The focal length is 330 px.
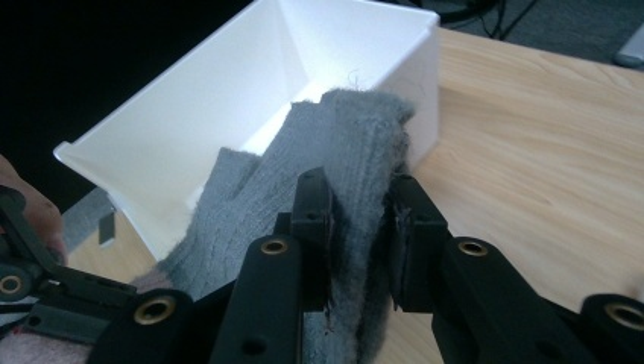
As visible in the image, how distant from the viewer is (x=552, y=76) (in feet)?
1.218

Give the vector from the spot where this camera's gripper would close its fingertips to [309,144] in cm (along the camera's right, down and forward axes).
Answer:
(-1.4, -2.1, 1.7)

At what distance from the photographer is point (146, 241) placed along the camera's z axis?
273 millimetres

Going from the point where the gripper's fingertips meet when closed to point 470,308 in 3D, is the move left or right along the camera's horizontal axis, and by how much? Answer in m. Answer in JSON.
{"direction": "right", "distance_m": 0.017}

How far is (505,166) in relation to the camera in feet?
1.072

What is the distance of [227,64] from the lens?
377 millimetres

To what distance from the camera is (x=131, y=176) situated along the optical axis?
352 mm

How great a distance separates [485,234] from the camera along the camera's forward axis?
29.5 cm

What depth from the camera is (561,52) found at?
1184mm

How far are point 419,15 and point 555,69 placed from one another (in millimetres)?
224

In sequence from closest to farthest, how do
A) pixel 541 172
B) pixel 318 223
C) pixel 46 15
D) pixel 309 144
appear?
pixel 318 223 < pixel 309 144 < pixel 541 172 < pixel 46 15

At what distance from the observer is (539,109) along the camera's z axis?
1.153 ft

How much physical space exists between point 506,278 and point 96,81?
3.325 feet

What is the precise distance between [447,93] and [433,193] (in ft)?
0.472

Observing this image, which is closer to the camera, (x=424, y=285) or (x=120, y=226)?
(x=424, y=285)

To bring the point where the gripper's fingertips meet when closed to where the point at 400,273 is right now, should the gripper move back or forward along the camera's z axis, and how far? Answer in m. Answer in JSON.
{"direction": "back", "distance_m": 0.032}

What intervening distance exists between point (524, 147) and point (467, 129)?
0.196 ft

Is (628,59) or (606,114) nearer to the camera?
(606,114)

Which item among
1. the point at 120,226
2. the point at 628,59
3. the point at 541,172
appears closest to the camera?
the point at 541,172

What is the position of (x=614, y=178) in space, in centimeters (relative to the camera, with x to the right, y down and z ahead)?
(26.0, -0.3, 29.1)

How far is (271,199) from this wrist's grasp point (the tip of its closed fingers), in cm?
3.0

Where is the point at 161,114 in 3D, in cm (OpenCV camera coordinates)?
(-16.9, -7.1, 34.8)

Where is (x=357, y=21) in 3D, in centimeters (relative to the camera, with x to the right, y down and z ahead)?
(3.6, -15.7, 32.4)

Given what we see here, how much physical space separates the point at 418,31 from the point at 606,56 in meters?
1.264

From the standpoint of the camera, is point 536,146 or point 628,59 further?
point 628,59

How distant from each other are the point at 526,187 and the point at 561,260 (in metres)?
0.072

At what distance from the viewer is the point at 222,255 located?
12.3 centimetres
